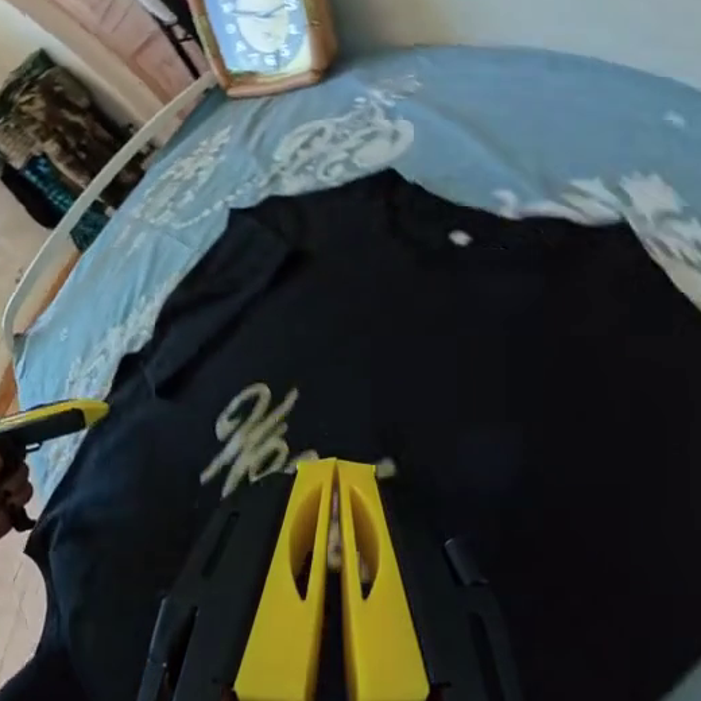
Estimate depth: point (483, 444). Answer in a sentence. I'd estimate 27.1 cm.
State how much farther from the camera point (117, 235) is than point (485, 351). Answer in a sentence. Point (117, 235) is 60.6 cm farther back.
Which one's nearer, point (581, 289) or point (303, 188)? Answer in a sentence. It's point (581, 289).
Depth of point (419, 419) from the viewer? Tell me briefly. Close to 30.6 cm.
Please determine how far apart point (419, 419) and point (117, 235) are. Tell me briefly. 99.1 cm
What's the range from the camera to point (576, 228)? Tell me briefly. Roughly 34.6 cm.
